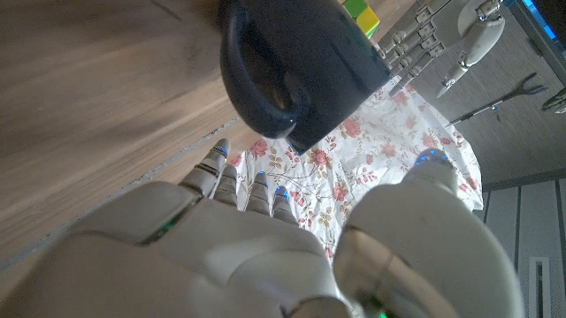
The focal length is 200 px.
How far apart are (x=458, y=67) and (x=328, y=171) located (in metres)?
0.403

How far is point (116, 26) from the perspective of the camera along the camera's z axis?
9.9 centimetres

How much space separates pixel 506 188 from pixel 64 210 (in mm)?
2515

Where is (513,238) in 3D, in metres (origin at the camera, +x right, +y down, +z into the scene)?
(1.558, 0.464, 1.358)

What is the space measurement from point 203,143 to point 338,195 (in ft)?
1.579

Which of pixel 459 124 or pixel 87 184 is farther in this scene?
pixel 459 124

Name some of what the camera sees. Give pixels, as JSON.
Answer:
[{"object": "mug", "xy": [296, 61]}]

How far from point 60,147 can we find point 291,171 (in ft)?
1.730

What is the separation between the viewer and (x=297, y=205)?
609 millimetres

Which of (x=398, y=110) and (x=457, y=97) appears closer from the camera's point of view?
(x=398, y=110)

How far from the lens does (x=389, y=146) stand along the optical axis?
789 mm

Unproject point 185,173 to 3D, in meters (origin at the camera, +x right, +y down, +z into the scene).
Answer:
(-0.187, 0.013, 0.366)

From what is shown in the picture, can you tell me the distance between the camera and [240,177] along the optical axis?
57.7 cm

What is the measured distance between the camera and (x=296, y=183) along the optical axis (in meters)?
0.625

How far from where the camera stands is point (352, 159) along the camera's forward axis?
2.340 ft

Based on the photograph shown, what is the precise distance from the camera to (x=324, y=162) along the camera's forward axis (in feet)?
2.218

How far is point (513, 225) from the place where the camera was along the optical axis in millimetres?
1420

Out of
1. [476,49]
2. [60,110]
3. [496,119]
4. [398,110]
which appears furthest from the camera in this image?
[496,119]
